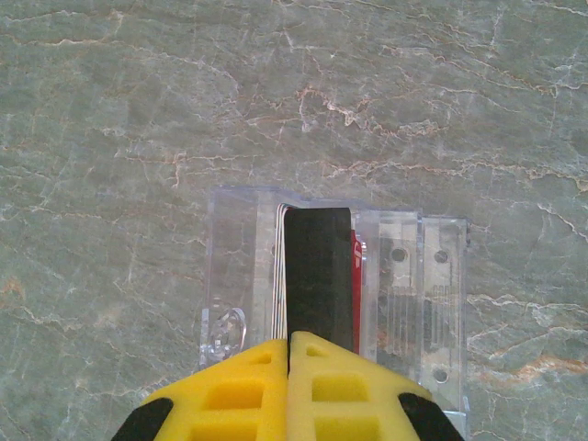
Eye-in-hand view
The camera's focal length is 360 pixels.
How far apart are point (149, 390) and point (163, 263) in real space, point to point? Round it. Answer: ~8 centimeters
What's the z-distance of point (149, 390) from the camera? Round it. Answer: ~22 centimeters
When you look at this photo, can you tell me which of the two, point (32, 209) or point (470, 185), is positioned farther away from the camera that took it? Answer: Point (32, 209)
